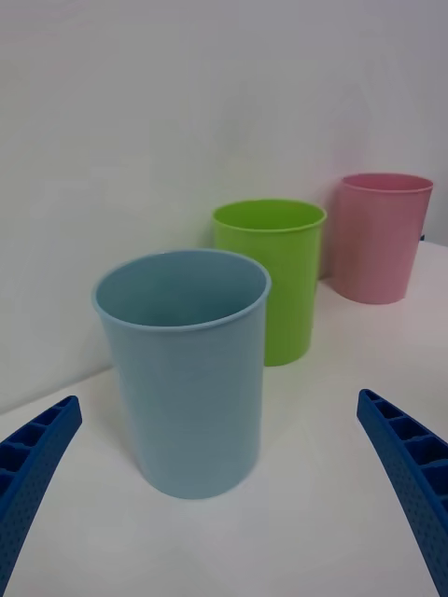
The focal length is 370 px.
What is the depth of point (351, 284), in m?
0.73
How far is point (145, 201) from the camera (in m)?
0.52
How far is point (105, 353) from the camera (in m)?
0.57
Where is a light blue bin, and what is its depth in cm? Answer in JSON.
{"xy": [185, 374], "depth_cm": 29.9}
